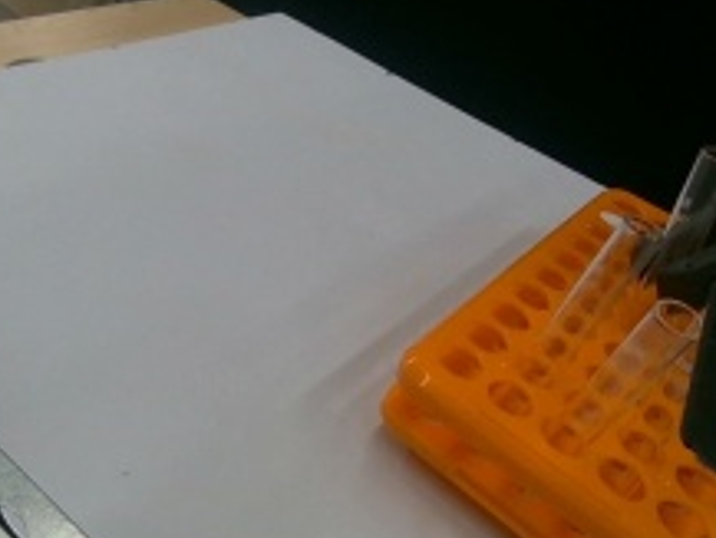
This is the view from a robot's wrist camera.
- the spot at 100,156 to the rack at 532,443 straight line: 28.1 centimetres.
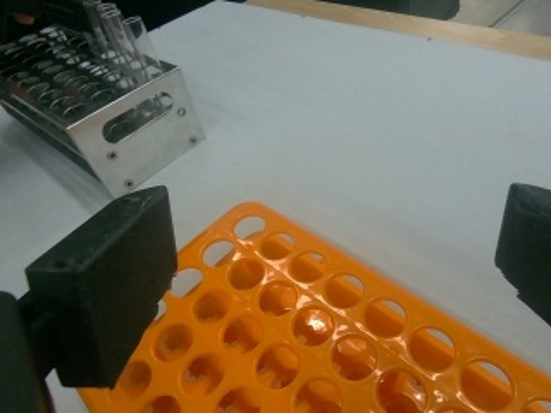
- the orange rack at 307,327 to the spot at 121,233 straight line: 11.1 centimetres.
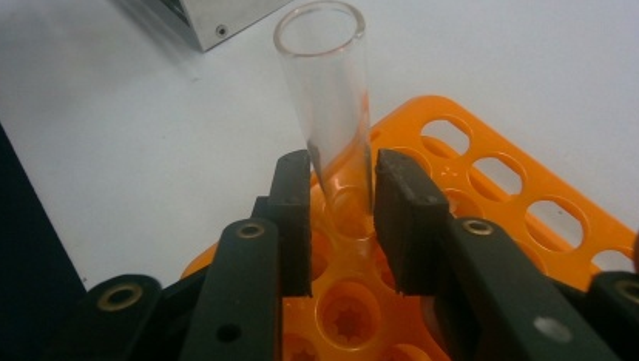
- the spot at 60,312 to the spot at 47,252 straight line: 3.2 centimetres.
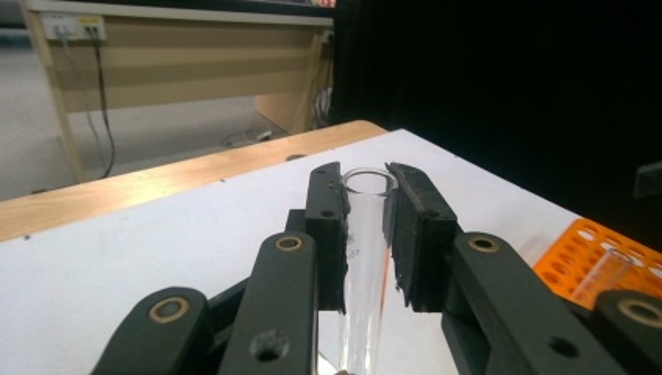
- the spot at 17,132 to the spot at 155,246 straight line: 206.3 centimetres.
